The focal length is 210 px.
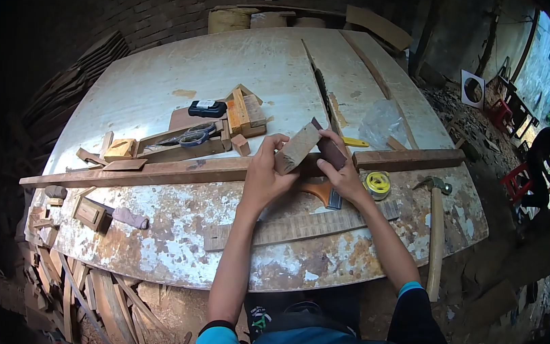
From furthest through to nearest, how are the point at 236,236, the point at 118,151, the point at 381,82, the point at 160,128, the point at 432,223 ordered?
1. the point at 381,82
2. the point at 160,128
3. the point at 118,151
4. the point at 432,223
5. the point at 236,236

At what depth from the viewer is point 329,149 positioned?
36.1cm

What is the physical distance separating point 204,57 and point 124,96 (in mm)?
419

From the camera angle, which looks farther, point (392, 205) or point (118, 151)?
point (118, 151)

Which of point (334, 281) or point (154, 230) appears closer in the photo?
point (334, 281)

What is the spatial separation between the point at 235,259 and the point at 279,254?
0.098 m

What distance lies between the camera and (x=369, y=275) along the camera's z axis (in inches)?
13.44

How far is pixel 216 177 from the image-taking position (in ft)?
1.428

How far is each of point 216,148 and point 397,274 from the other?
19.12 inches

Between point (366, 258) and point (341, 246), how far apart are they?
0.198 ft

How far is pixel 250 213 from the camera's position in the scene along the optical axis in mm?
330

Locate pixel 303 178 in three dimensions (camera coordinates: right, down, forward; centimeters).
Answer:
(5.9, 1.4, 43.6)

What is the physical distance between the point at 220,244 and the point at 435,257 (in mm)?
455

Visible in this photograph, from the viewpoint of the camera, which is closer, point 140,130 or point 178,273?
point 178,273

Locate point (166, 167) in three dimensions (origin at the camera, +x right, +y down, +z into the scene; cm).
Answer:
(-25.1, -1.1, 43.6)

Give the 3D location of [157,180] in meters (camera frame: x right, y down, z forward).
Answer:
(-0.281, 0.019, 0.443)

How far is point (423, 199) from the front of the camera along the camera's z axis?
16.61 inches

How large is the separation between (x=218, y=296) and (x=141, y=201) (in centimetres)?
32.0

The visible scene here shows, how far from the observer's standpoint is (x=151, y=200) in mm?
447

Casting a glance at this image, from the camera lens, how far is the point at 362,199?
1.107 ft

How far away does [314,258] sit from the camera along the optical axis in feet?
1.211

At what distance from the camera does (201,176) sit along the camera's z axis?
0.433m

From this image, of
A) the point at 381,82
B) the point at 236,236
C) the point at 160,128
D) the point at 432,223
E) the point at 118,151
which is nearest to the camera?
the point at 236,236
